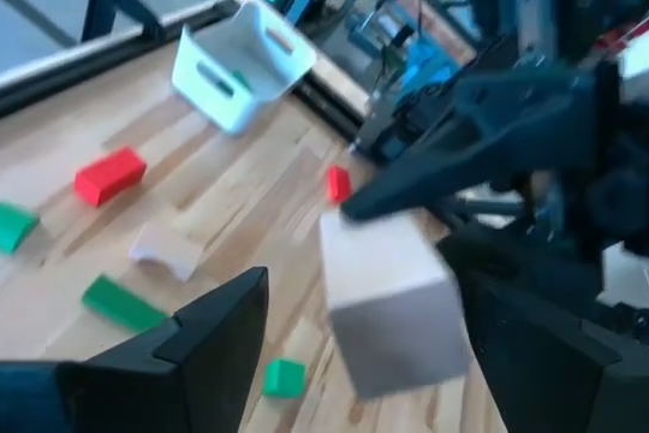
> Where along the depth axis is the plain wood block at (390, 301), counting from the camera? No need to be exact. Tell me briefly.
9 cm from the camera.
